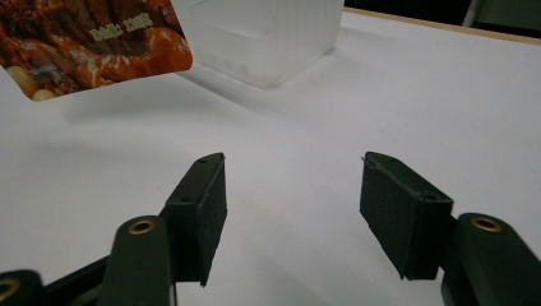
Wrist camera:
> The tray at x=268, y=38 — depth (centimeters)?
Looks like 23.5 cm.
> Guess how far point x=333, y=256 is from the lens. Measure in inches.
The depth is 5.9 in.
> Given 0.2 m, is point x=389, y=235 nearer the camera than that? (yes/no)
yes
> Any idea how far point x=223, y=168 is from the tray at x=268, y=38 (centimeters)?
About 17.1 cm, straight-line.
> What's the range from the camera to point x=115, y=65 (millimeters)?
Somewhere near 224 mm.
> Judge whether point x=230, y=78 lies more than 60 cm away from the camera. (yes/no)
no
